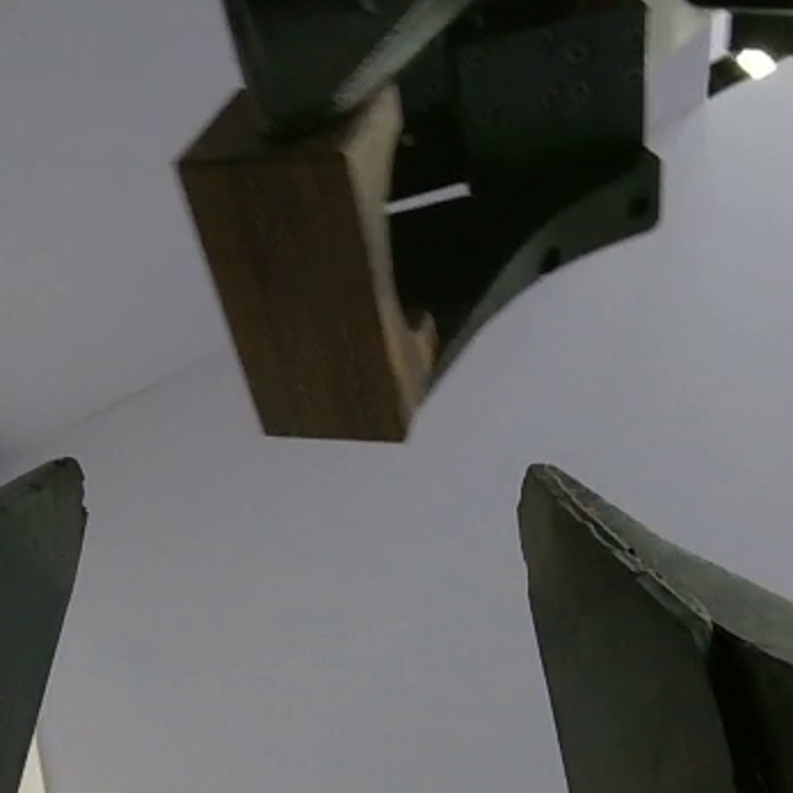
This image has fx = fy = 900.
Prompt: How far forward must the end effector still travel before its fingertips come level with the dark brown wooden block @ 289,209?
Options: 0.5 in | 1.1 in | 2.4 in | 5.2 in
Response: 1.1 in

